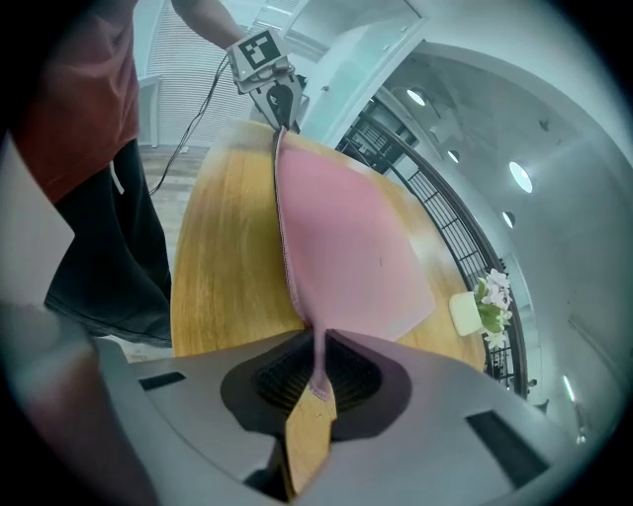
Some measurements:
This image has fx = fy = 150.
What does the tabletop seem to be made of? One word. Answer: Wood
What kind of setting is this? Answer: It is a bright indoor room with white walls and ceiling lights.
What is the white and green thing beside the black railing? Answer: A potted plant with white flowers
How long would a straight line from point column 227, row 301 to the spot at column 346, row 248 be? Use cm. A rough figure will do. Answer: Roughly 16 centimetres in a straight line.
